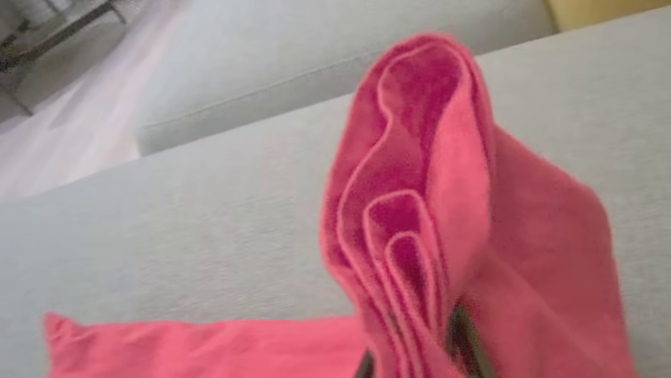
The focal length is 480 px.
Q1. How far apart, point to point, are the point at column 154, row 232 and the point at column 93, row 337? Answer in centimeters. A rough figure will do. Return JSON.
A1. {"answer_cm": 12}

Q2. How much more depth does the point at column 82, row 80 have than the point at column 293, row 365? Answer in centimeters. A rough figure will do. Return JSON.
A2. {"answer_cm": 196}

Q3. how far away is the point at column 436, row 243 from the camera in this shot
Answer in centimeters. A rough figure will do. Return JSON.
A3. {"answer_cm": 9}

